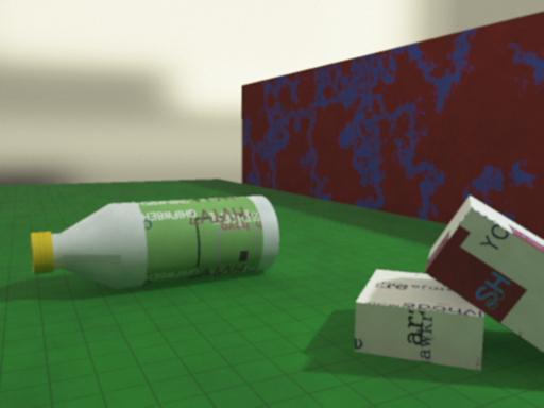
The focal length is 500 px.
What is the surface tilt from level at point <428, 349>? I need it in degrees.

90

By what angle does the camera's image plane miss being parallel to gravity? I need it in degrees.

7

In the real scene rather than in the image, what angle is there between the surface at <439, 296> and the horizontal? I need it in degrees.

0

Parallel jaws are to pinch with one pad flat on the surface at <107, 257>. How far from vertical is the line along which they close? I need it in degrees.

86

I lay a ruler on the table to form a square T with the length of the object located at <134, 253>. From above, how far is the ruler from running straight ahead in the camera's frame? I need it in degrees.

28

